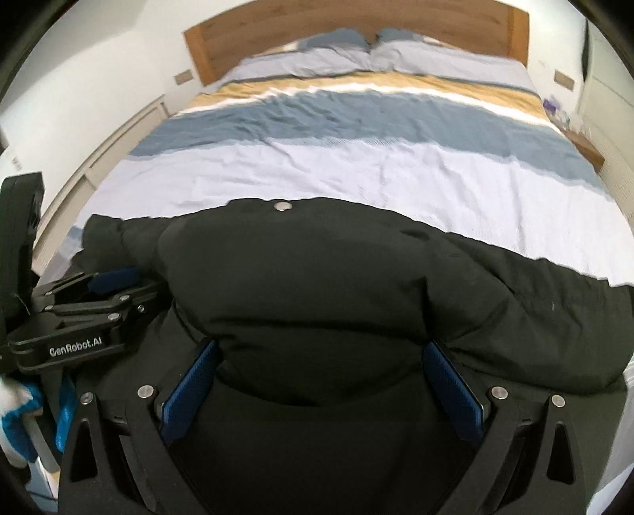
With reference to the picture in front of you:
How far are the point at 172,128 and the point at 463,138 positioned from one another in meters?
0.895

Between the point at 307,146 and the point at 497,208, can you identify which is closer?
the point at 497,208

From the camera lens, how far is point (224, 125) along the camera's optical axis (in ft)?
1.768

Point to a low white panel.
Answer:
(118,131)

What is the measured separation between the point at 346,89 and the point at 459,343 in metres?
0.704

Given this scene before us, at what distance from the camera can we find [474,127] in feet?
1.231

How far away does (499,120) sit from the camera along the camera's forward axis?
0.402 m

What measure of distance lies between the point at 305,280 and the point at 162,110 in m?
1.937

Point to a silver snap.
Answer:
(282,206)

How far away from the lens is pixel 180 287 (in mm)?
114

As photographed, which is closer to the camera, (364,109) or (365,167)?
(365,167)

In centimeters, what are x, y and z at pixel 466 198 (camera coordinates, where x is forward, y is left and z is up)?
(26.5, -18.1, 8.8)

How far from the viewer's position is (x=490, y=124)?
1.257ft

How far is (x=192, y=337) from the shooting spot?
0.118 metres

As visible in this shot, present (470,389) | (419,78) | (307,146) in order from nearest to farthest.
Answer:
(470,389) < (307,146) < (419,78)

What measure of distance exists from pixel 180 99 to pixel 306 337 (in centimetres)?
189.7

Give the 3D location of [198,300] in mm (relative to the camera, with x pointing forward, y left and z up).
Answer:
(109, 63, -16)

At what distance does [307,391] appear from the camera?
102 millimetres

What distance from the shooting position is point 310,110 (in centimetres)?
48.0
